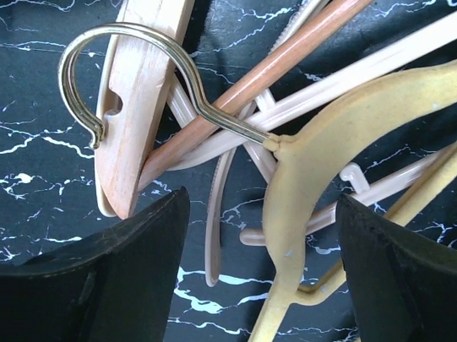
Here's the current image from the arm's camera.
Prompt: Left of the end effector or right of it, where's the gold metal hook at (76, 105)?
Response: left

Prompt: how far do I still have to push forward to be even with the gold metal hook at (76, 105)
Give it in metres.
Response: 0.008

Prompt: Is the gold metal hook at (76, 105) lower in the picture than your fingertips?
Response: no

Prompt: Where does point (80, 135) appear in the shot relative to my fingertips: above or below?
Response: above

